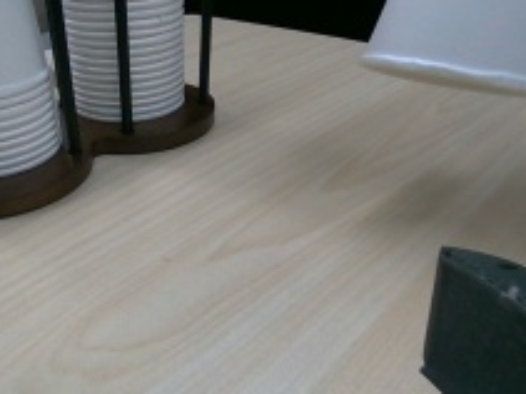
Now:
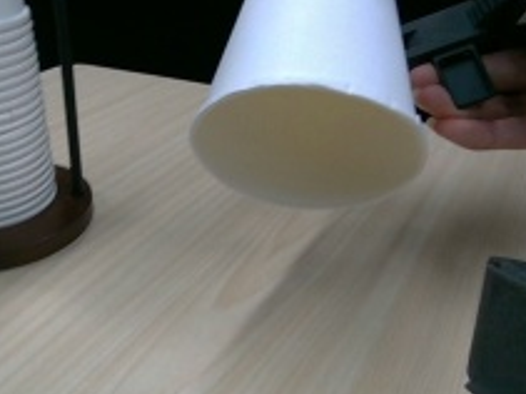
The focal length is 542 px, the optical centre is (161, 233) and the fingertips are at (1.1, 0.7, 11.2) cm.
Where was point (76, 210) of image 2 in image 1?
[200, 114]
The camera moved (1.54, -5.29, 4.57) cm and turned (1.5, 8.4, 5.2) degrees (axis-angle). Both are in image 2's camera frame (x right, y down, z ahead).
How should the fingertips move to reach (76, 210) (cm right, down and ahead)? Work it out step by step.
Match in image 1: (200, 114)
Lens distortion: small
Corrected for the turn = (200, 114) rotated by (-1.5, -8.4, -5.2) degrees = (110, 129)
Disparity in y = 129 - 210 = -81 px
Pixels from centre = 129 - 233 = -104 px
Depth = (focal length * move down - pixels from centre * move ahead) / disparity = (542 * (-5.29) - (-104) * 4.57) / (-81) = (-2867.18 - (-475.28)) / (-81) = -2391.9 / (-81) = 29.5 cm
Right of the camera = (x - centre x) * depth / focal length = (76 - 161) * 29.5 / 542 = -4.6 cm
Down from the camera = (y - centre y) * depth / focal length = (210 - 233) * 29.5 / 542 = -1.3 cm
Offset = (right, down, depth) - fingertips = (-4.6, -1.3, 29.5) - (1.1, 0.7, 11.2) = (-5.7, -2.0, 18.3) cm
Is that point where the fingertips would close? no
